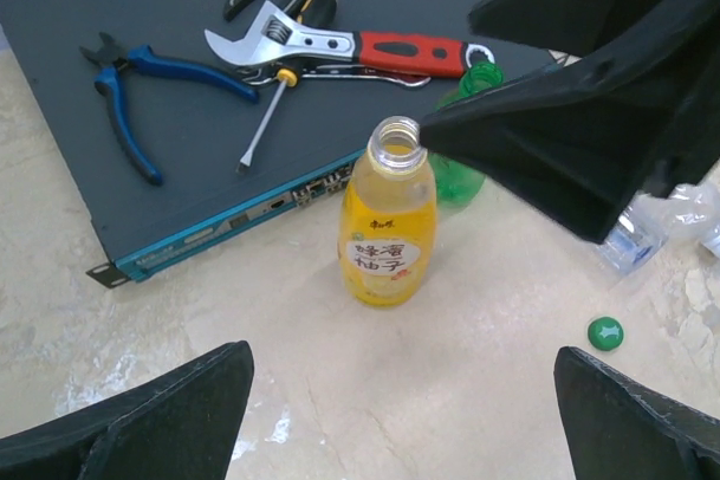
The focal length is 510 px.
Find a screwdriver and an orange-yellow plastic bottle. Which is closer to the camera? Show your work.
Screwdriver: at (318, 12), depth: about 46.1 cm
Orange-yellow plastic bottle: at (388, 211), depth: about 29.8 cm
Depths: 29.8 < 46.1
Closer: orange-yellow plastic bottle
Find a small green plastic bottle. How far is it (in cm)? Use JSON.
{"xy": [451, 187], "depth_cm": 45.4}
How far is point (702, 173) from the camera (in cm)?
17.3
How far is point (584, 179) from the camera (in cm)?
17.4
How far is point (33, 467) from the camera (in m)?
0.065
